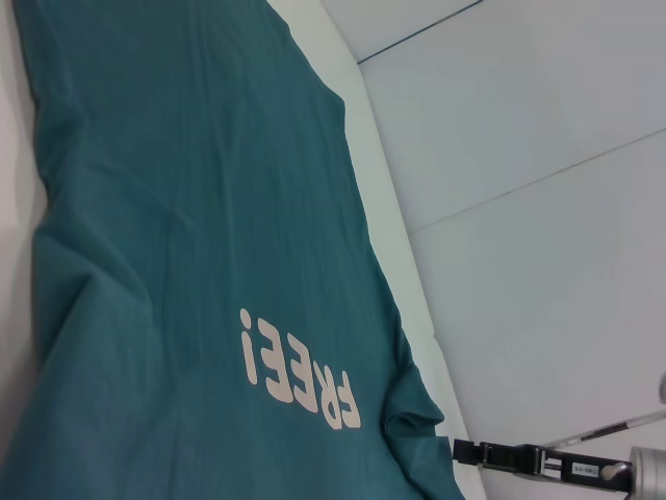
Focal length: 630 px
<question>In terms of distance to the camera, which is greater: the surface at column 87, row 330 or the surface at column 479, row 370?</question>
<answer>The surface at column 479, row 370.</answer>
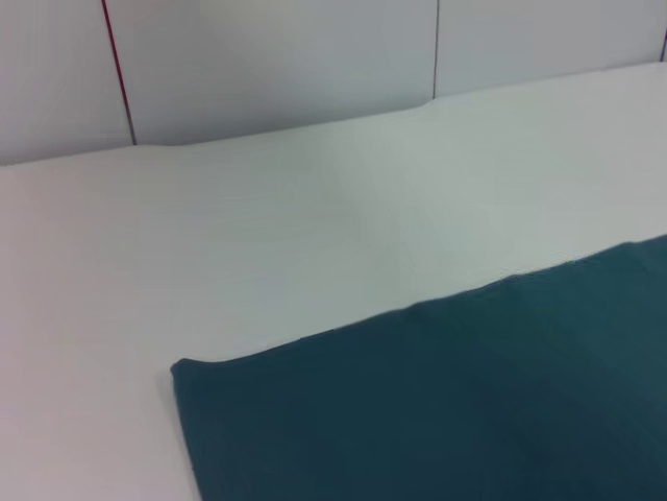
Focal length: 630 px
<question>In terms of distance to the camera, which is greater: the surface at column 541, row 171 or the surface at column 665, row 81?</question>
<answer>The surface at column 665, row 81.</answer>
